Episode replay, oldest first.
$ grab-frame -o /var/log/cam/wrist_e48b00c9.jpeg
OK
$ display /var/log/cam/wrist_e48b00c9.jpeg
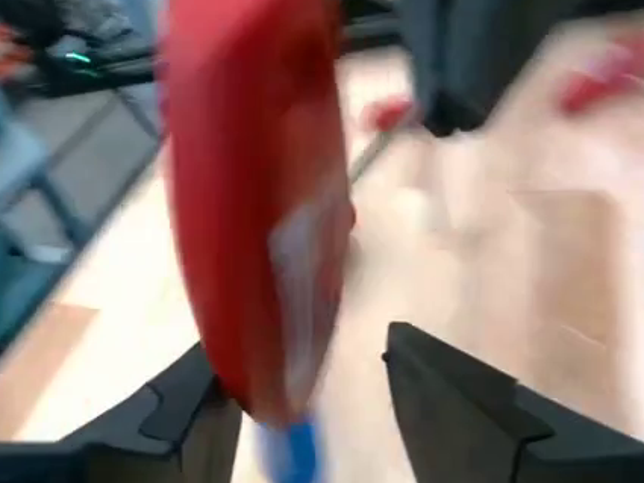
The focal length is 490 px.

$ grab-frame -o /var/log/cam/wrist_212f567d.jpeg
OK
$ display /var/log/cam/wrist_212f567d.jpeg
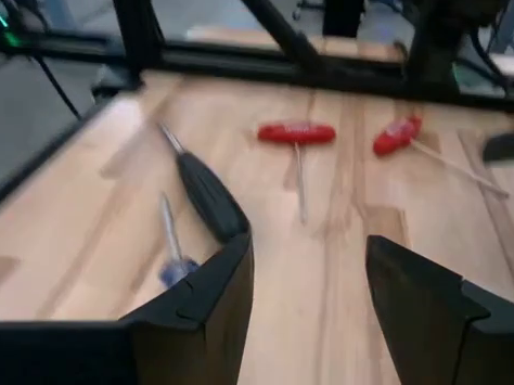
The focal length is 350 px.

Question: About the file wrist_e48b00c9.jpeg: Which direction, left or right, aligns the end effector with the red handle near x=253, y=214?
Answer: Left

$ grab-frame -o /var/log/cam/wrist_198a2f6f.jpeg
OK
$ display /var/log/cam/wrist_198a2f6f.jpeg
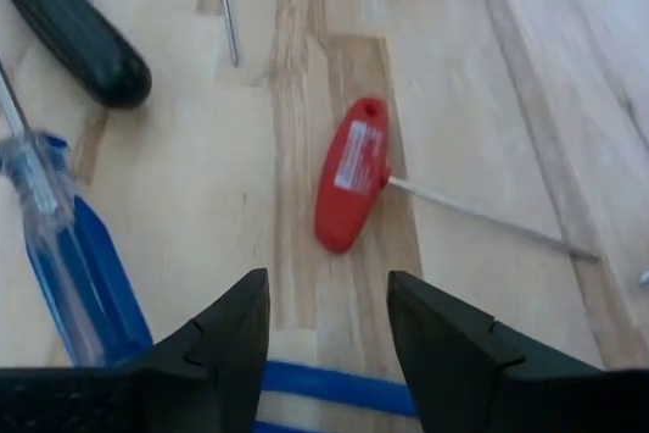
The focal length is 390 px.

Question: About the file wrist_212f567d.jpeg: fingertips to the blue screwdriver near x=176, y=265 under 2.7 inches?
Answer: No

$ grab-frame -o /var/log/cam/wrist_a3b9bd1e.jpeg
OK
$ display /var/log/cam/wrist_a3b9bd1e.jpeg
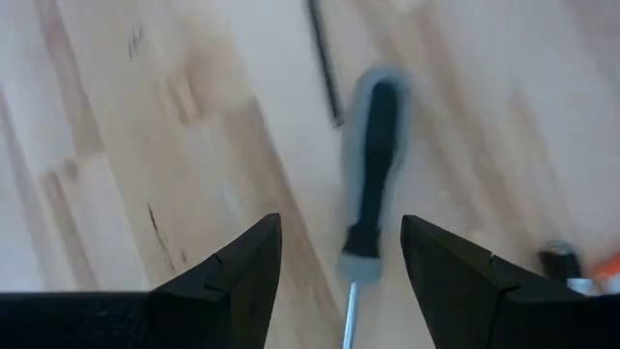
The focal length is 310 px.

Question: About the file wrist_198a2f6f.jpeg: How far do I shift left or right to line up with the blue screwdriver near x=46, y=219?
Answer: 3.6 inches to the left

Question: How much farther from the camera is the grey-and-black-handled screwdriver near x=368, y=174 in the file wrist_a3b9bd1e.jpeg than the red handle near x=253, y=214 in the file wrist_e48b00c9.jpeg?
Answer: 3.3 inches

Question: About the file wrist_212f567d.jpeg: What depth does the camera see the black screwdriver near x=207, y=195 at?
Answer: ~10.0 inches

